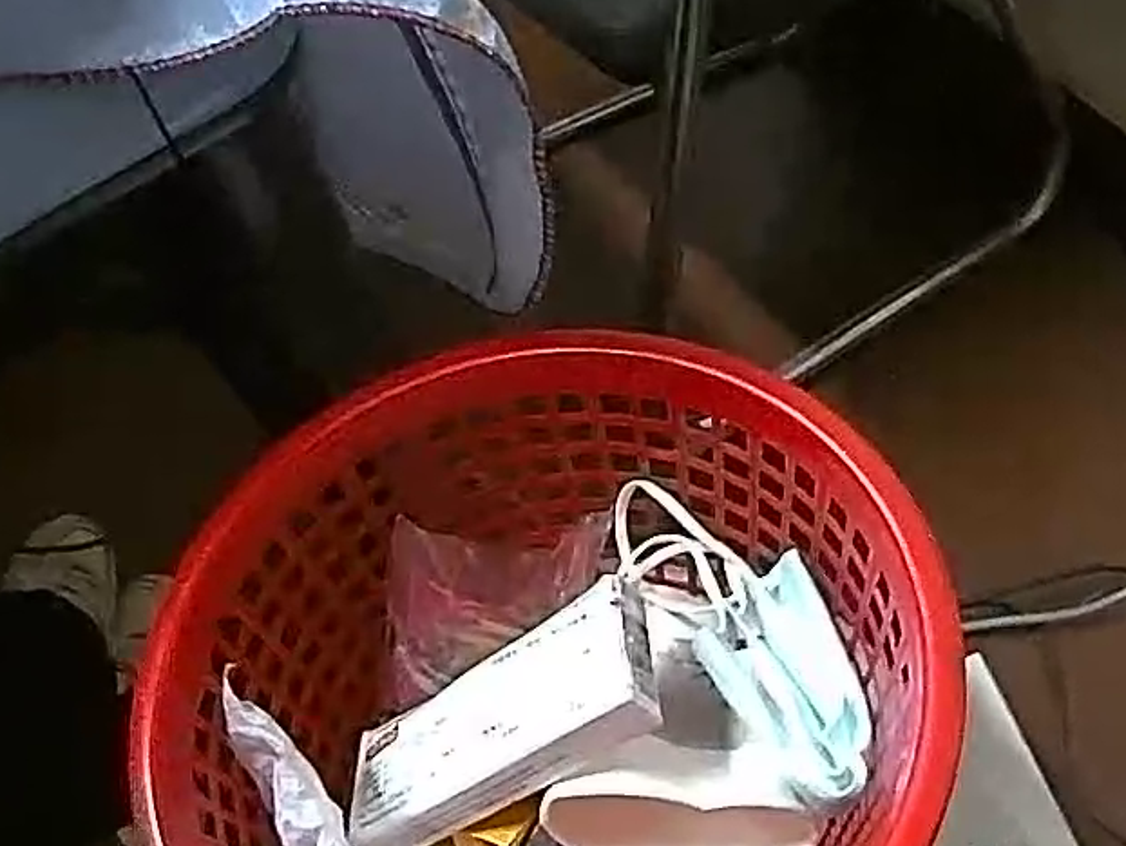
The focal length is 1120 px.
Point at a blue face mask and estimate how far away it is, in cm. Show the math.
Position in the image: (766, 640)
Edge pixels: (701, 667), (815, 587)
Size in pixels = √((815 - 701)² + (667 - 587)²) = 139 px
Actual size ≈ 3.9 cm
Depth = focal length × actual size / size in pixels = 1120 × 3.9 / 139 = 31.4 cm
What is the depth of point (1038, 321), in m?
0.977
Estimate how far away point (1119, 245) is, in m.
1.010
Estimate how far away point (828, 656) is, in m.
0.305
